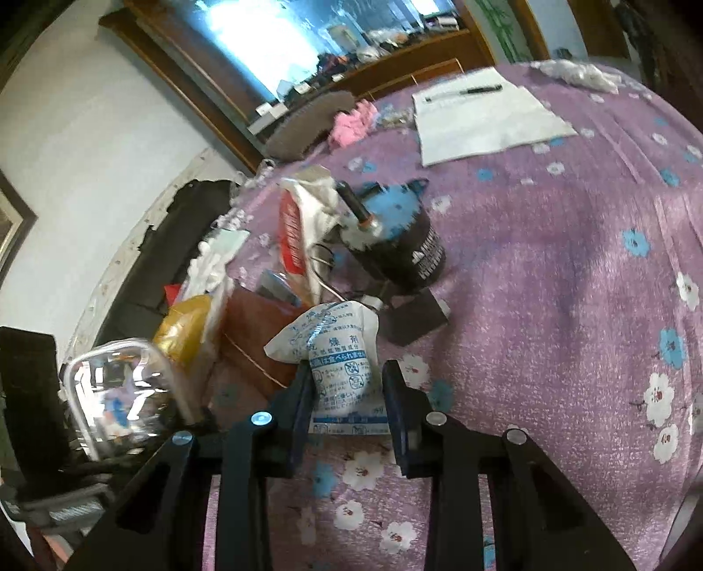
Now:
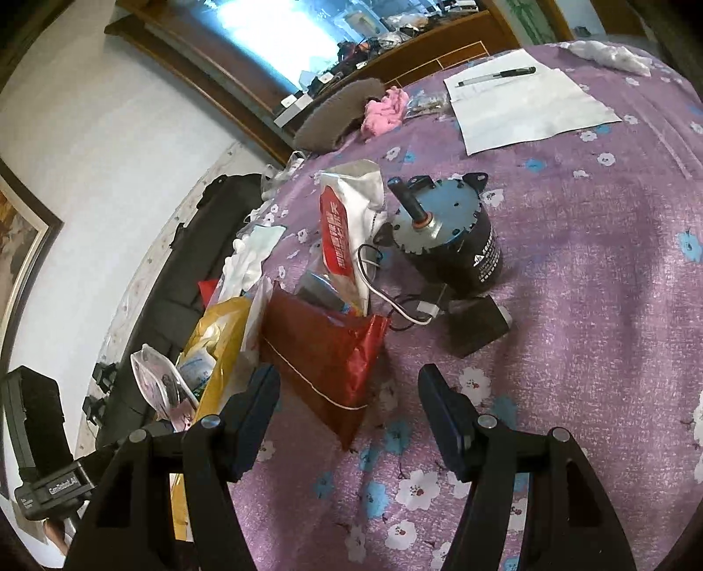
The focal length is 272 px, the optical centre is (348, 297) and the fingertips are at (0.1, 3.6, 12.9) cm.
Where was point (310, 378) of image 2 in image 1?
[263, 366]
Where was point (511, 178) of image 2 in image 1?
[459, 187]
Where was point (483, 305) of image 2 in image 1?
[424, 299]
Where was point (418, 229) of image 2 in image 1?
[362, 229]
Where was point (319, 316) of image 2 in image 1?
[274, 310]
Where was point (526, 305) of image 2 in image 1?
[464, 297]
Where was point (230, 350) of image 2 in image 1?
[191, 344]
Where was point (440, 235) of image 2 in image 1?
[381, 234]
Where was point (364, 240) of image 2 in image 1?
[316, 240]
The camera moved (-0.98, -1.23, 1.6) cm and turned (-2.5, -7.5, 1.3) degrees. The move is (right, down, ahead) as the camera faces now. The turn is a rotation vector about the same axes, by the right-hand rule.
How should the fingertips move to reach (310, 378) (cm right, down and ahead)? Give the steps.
Match in image 1: (263, 366)
Lens distortion: small
Corrected for the turn = (263, 366) rotated by (2.5, 7.5, -1.3) degrees = (303, 353)
Parallax in y = 353 − 378 = -25 px
Pixels from centre = 353 − 297 = 56 px
Depth = (focal length × move down − pixels from centre × move ahead) / parallax = (272 × (-1.23) − 56 × 1.6) / (-25) = (-334.56 − 89.6) / (-25) = -424.16 / (-25) = 17.0 cm
Right of the camera ≈ -2.5 cm
Down from the camera ≈ 5.2 cm
Offset = (right, down, depth) − fingertips = (-2.5, 5.2, 17.0) − (0.1, 3.6, 12.9) = (-2.6, 1.6, 4.1) cm
Between the fingers? no
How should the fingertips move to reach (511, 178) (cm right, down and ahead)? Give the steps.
Match in image 1: (459, 187)
Lens distortion: too large to triangulate
Depth ≈ 17.7 cm
Right of the camera ≈ 13.3 cm
Down from the camera ≈ -9.7 cm
Offset = (right, down, depth) − fingertips = (13.3, -9.7, 17.7) − (0.1, 3.6, 12.9) = (13.2, -13.3, 4.8) cm
Between the fingers? no
